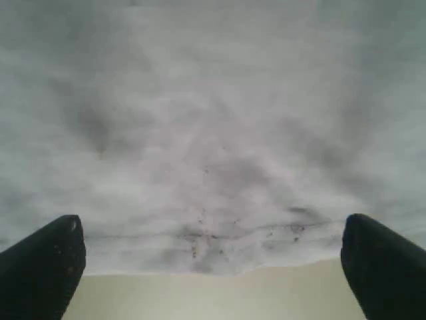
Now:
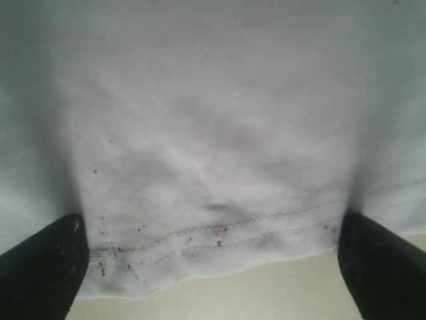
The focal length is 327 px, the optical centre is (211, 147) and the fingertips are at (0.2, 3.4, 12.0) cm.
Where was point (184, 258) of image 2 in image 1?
[263, 249]
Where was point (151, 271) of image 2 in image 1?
[237, 256]
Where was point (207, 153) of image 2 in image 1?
[297, 165]
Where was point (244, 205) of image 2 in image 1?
[321, 211]
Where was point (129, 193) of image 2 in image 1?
[231, 191]
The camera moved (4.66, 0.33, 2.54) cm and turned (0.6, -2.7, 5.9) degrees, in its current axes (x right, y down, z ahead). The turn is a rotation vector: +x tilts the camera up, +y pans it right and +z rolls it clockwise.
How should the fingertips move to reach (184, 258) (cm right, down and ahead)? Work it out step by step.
Same point in image 1: (263, 249)
Lens distortion: small
Corrected for the turn = (263, 249) rotated by (-0.6, 2.7, -5.9) degrees = (290, 247)
Parallax in x = 290 − 184 = 106 px
Pixels from centre = 290 − 211 = 79 px
Depth = (focal length × move right − pixels from centre × move ahead) ÷ parallax = (327 × 4.66 − 79 × 2.54) ÷ 106 = (1523.82 − 200.66) ÷ 106 = 1323.16 ÷ 106 = 12.5 cm
Right of the camera = (x − centre x) × depth ÷ focal length = (184 − 211) × 12.5 ÷ 327 = -1.0 cm
Down from the camera = (y − centre y) × depth ÷ focal length = (258 − 147) × 12.5 ÷ 327 = 4.2 cm
From the fingertips = (right, down, depth) − fingertips = (-1.0, 4.2, 12.5) − (0.2, 3.4, 12.0) = (-1.2, 0.8, 0.5) cm
Is that point where the fingertips would close? maybe
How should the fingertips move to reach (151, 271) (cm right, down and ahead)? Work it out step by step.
Same point in image 1: (237, 256)
Lens distortion: small
Corrected for the turn = (237, 256) rotated by (-0.6, 2.7, -5.9) degrees = (264, 256)
Parallax in x = 264 − 151 = 113 px
Pixels from centre = 264 − 211 = 53 px
Depth = (focal length × move right − pixels from centre × move ahead) ÷ parallax = (327 × 4.66 − 53 × 2.54) ÷ 113 = (1523.82 − 134.62) ÷ 113 = 1389.2 ÷ 113 = 12.3 cm
Right of the camera = (x − centre x) × depth ÷ focal length = (151 − 211) × 12.3 ÷ 327 = -2.3 cm
Down from the camera = (y − centre y) × depth ÷ focal length = (271 − 147) × 12.3 ÷ 327 = 4.7 cm
From the fingertips = (right, down, depth) − fingertips = (-2.3, 4.7, 12.3) − (0.2, 3.4, 12.0) = (-2.5, 1.3, 0.3) cm
Is that point where the fingertips would close? maybe
